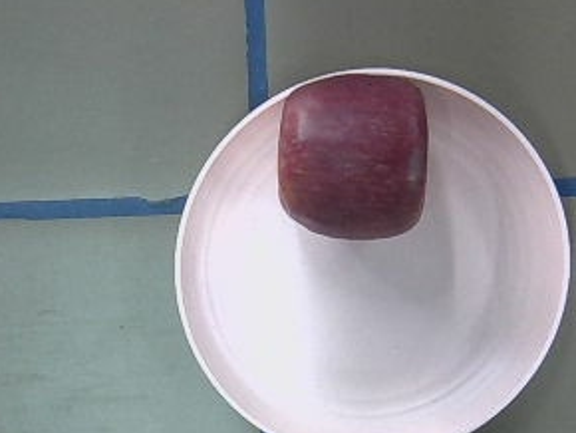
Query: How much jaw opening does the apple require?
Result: It's about 2.5 inches across.
